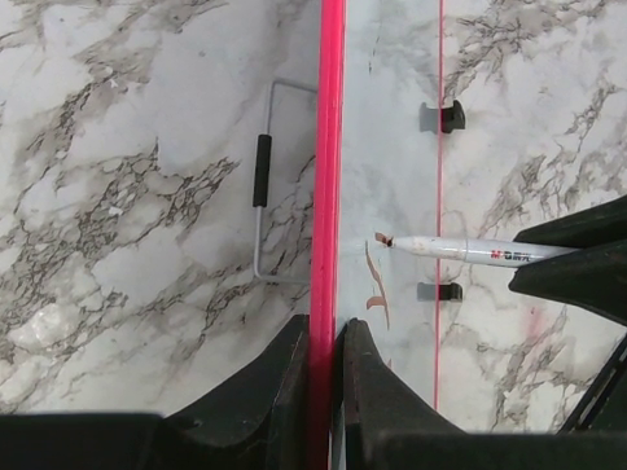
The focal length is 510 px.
further back: the spot at <479, 333> or the spot at <273, 284> ... The spot at <479, 333>
lens-to-spot at <625, 257> distance ... 16.6 centimeters
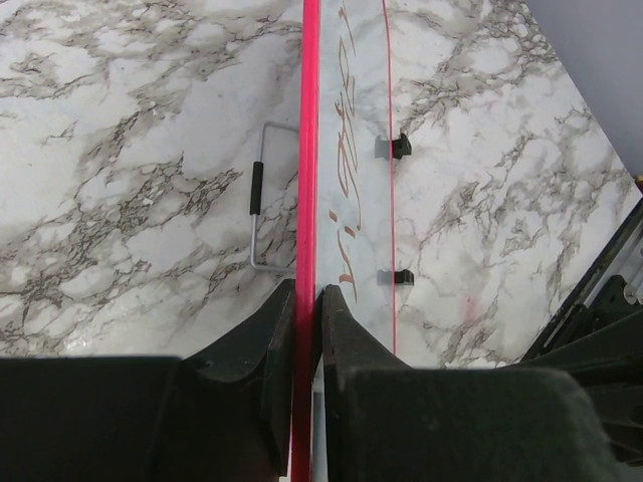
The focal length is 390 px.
further back: the spot at <339, 78> or the spot at <483, 284> ... The spot at <483, 284>
lens-to-spot at <592, 227> distance ... 58.6 centimeters
